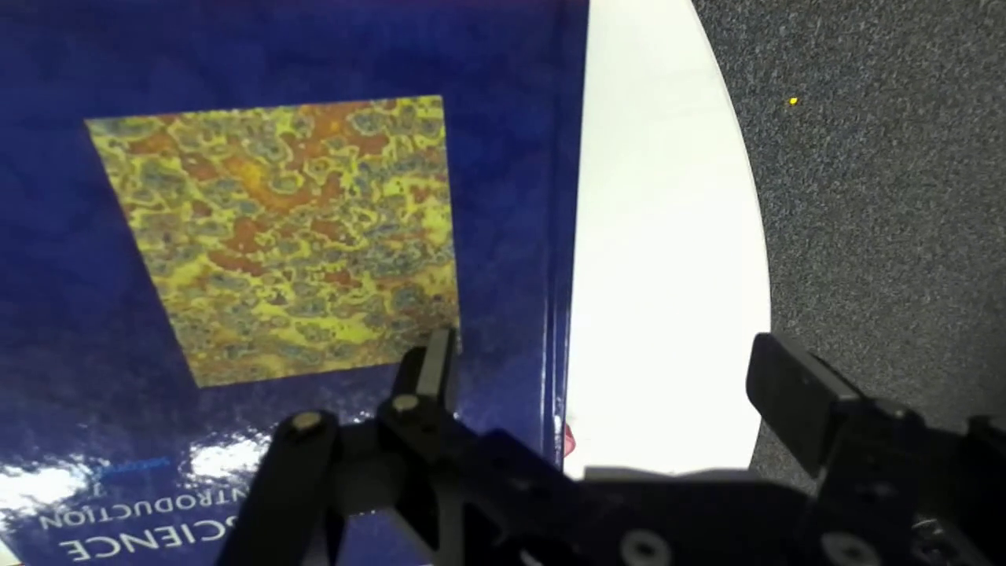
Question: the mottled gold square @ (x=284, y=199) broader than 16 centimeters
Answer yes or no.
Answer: no

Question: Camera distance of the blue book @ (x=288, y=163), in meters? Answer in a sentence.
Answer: The distance between the lens and the blue book @ (x=288, y=163) is 0.123 meters.

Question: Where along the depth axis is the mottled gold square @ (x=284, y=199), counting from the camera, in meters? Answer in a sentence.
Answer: The z-distance from the camera to the mottled gold square @ (x=284, y=199) is 0.127 meters.

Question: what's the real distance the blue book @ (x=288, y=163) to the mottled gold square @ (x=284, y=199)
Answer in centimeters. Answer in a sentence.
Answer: The actual distance between the blue book @ (x=288, y=163) and the mottled gold square @ (x=284, y=199) is close to 0.9 centimeters.

